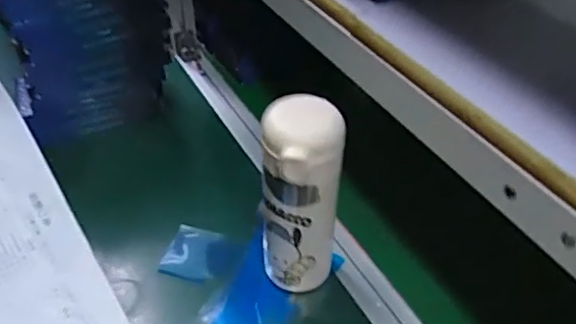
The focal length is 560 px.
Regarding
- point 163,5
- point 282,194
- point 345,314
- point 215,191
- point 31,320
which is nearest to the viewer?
point 31,320

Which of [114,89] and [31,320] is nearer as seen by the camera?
[31,320]

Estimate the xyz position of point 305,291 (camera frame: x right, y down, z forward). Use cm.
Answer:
(1.6, 12.1, 52.3)

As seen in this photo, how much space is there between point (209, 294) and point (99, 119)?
0.295 metres

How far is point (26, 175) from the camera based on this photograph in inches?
13.03

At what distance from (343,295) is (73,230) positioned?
27.8cm

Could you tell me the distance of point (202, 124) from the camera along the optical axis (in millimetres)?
733

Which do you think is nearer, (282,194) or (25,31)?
(282,194)

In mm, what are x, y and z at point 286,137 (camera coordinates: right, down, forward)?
(-1, -17, 403)

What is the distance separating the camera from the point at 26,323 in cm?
31.5

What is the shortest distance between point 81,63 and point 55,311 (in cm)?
39.2

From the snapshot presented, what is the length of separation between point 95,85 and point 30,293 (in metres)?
0.394

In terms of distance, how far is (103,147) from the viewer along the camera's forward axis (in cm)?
69.8

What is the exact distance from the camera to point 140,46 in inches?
26.13

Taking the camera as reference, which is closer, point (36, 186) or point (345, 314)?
point (36, 186)

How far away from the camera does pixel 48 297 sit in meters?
0.323

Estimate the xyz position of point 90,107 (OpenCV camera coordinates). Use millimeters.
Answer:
(-239, -66, 678)

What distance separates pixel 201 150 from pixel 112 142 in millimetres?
112

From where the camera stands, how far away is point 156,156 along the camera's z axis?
72.6 centimetres

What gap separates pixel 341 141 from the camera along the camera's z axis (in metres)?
0.418

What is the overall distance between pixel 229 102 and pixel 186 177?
114 millimetres

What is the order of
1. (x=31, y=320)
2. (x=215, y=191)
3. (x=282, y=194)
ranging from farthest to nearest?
1. (x=215, y=191)
2. (x=282, y=194)
3. (x=31, y=320)

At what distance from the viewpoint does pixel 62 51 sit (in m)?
0.632
